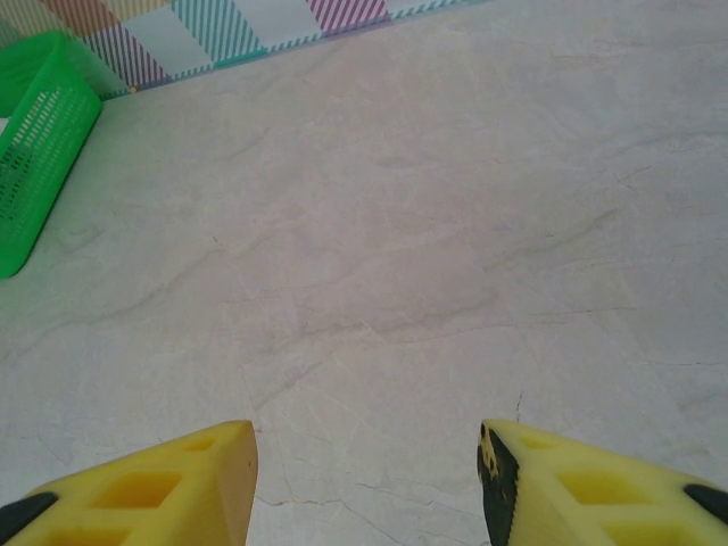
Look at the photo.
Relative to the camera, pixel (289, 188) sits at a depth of 17 in.
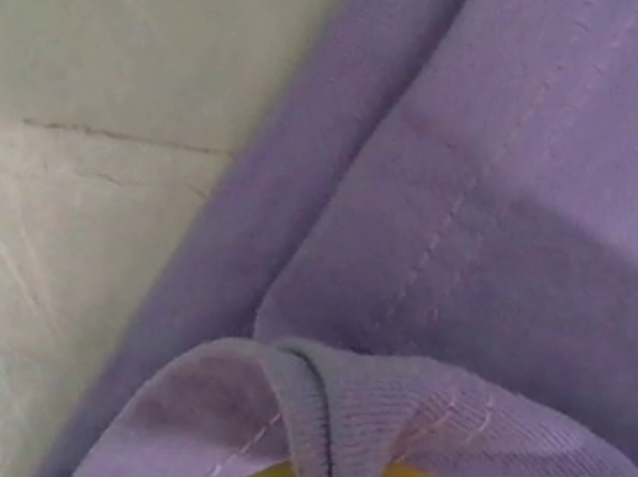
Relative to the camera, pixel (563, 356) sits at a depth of 5 in.
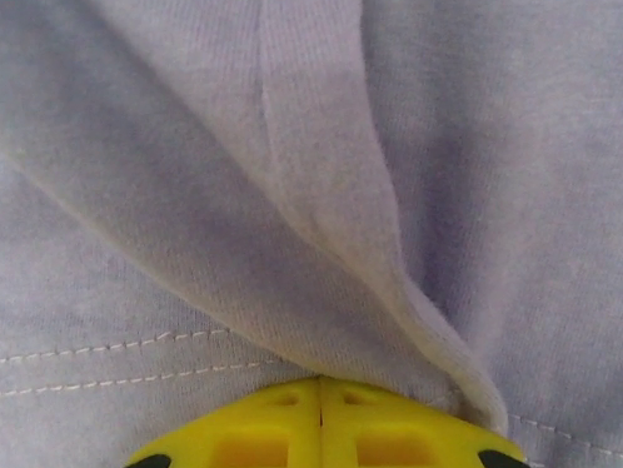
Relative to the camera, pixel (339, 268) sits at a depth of 4 in.
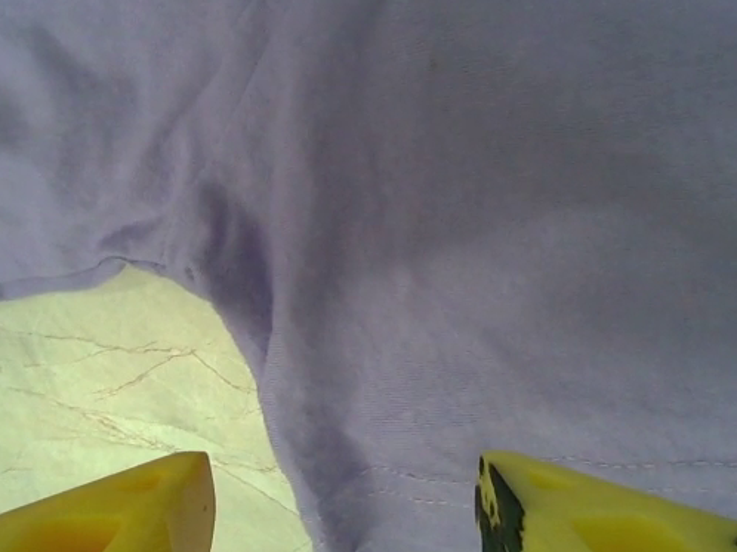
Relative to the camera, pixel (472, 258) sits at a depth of 5 in.
